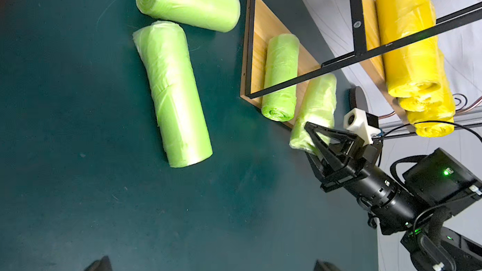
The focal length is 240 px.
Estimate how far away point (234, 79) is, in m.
0.365
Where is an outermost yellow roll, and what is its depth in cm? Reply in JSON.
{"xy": [406, 12], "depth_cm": 27.2}
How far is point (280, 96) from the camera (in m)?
0.360
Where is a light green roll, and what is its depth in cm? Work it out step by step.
Pixel: (318, 104)
Endpoints: (300, 106), (333, 118)
Apparent size = √((333 − 300)² + (118 − 106)²) = 35 px
Actual size ≈ 5.2 cm
Depth = focal length × actual size ÷ apparent size = 240 × 5.2 ÷ 35 = 35.7 cm
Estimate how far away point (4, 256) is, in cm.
16.6
